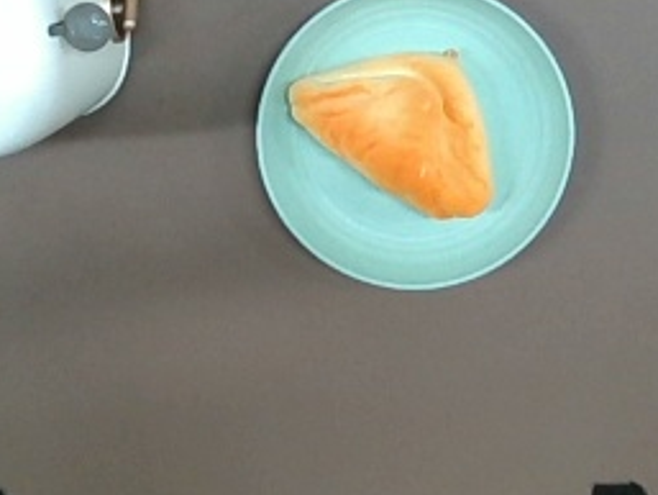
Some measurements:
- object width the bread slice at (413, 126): 9.6 cm
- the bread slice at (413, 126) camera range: 59.1 cm
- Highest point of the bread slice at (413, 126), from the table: 4.8 cm
